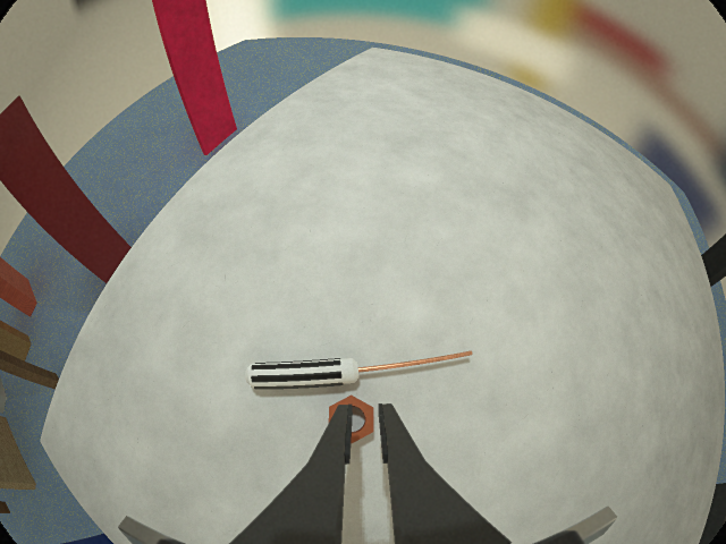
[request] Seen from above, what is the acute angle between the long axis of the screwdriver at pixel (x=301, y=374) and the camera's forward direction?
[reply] 80 degrees
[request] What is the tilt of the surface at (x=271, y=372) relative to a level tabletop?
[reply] 7 degrees
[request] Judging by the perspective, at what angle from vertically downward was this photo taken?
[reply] 29 degrees
